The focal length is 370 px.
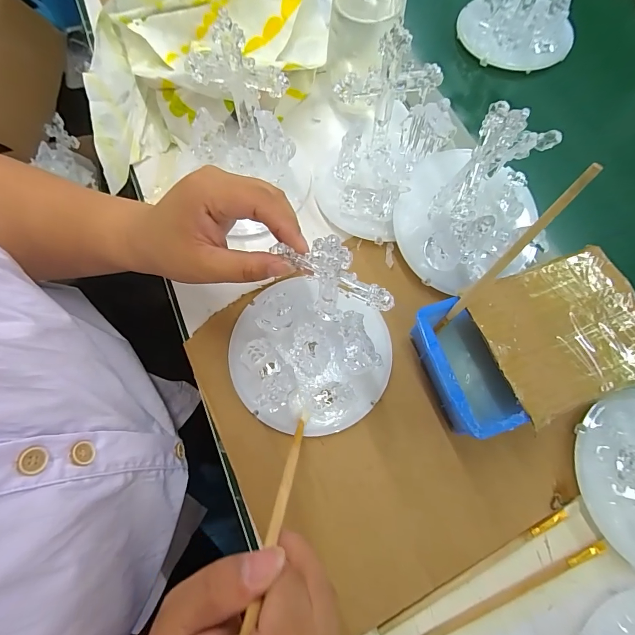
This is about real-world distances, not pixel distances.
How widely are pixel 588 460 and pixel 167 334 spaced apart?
1.325 ft

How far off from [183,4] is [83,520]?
1.504 ft

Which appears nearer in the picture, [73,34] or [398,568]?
[398,568]

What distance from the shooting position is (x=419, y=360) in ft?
1.021

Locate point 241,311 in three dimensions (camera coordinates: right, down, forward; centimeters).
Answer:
(-6.6, -0.5, 32.4)

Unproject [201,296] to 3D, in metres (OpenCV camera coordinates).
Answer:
(-0.104, -0.018, 0.336)

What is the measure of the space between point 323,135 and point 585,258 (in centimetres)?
26.5

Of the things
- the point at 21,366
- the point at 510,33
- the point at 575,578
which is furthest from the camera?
the point at 510,33

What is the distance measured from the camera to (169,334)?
1.369 ft

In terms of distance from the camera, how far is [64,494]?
19.1 centimetres

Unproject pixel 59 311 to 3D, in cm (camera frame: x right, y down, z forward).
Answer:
(-15.9, -0.4, 23.1)

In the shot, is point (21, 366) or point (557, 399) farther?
point (557, 399)

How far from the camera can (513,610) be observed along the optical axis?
0.258 metres

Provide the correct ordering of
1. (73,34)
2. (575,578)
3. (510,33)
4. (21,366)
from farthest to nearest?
(73,34) > (510,33) > (575,578) > (21,366)

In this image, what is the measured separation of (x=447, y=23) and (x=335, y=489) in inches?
21.62

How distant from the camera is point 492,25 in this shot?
438 millimetres

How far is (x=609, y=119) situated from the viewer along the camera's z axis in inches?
27.27

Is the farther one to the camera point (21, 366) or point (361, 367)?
point (361, 367)

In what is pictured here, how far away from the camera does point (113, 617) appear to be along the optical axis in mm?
210

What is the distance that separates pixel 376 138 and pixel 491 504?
32.5 centimetres

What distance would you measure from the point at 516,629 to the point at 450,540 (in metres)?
0.068

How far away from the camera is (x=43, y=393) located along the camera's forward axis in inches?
7.77

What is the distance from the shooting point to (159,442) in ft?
0.914
